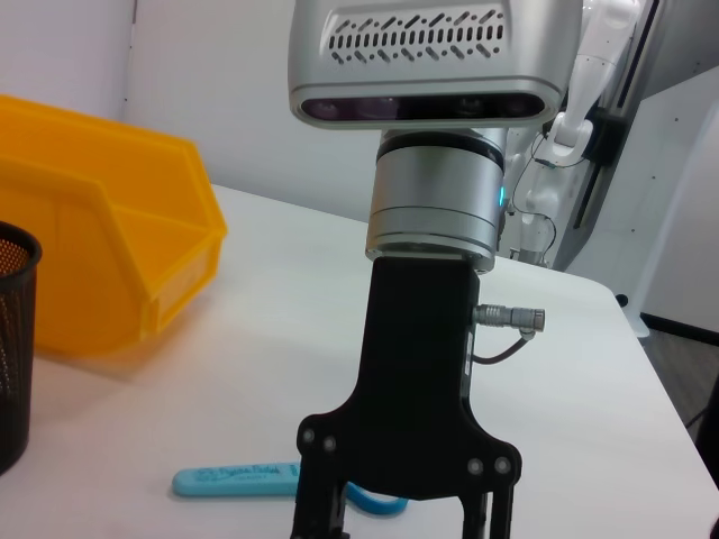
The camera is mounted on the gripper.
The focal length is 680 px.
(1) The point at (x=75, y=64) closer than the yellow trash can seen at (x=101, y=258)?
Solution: no
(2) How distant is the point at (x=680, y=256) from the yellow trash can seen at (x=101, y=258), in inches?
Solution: 101.8
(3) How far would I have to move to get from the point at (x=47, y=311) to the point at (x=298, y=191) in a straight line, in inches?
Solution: 18.6
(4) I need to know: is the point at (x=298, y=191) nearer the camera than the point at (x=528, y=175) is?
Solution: yes
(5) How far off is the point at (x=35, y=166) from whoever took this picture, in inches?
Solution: 14.6
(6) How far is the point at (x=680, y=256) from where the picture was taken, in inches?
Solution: 101.6
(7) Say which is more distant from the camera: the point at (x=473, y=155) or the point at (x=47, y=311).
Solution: point at (x=47, y=311)
